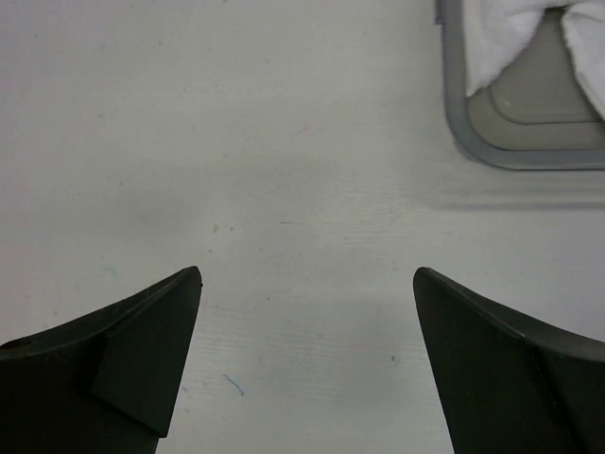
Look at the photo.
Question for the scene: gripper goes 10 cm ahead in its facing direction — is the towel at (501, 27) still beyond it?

yes

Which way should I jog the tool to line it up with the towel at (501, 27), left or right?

right

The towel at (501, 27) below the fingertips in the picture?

no

